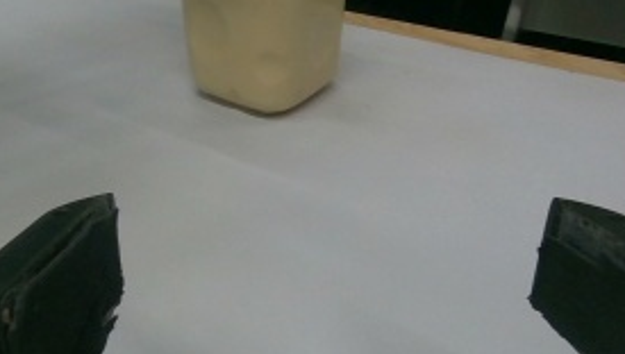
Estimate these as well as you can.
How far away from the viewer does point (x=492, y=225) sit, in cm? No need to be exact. 24 cm
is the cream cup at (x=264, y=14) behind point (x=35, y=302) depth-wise yes
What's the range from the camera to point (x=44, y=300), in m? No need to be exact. 0.06 m
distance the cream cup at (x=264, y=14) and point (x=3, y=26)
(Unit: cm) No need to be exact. 32 cm
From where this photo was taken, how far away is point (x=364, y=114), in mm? 323 mm
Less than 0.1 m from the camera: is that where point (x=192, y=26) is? no
